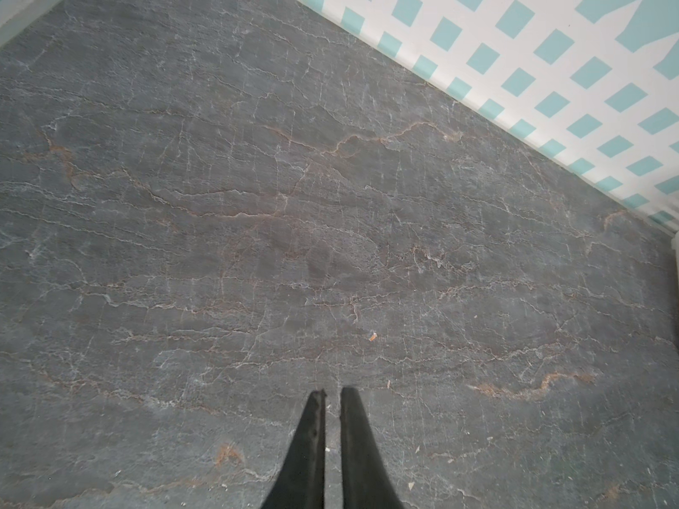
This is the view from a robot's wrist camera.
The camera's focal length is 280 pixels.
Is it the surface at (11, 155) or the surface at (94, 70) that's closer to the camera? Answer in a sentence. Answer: Weighing the surface at (11, 155) against the surface at (94, 70) for camera distance, the nearer is the surface at (11, 155).
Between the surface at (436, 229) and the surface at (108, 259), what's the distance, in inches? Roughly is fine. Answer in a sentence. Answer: Going straight from the surface at (436, 229) to the surface at (108, 259) covers 12 inches.
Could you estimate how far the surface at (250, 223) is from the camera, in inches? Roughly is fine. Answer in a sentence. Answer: Looking through the camera, the surface at (250, 223) is about 10 inches away.
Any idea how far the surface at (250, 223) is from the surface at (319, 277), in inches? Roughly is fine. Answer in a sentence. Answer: The distance separating the surface at (250, 223) and the surface at (319, 277) is roughly 3 inches.
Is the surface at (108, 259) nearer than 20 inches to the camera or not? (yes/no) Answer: yes
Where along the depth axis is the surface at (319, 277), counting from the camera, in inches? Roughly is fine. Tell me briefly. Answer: The surface at (319, 277) sits 10 inches from the camera.
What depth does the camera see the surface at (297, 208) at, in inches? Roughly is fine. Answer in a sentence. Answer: Judging by eye, the surface at (297, 208) is 11 inches from the camera.
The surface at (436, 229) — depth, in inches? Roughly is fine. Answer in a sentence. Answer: The distance from the camera to the surface at (436, 229) is 13 inches.
